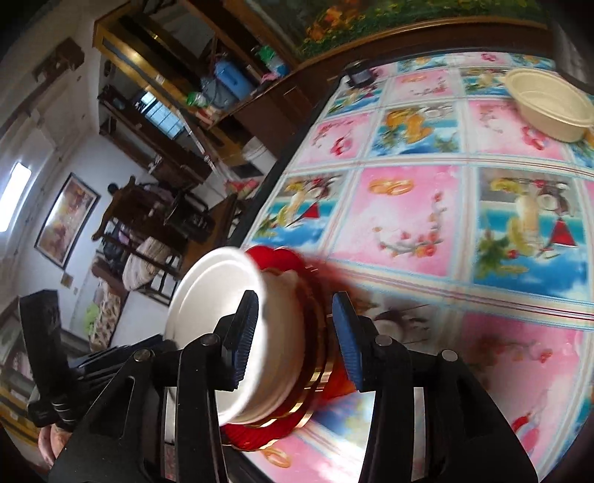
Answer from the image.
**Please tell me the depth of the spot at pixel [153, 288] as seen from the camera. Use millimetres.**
1511 mm

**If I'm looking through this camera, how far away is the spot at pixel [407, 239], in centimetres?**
19.0 cm

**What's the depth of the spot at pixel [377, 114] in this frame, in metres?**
0.316 m

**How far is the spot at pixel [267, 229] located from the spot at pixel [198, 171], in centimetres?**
355.8 cm

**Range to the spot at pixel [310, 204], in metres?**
0.299 m

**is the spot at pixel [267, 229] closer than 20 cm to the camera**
no

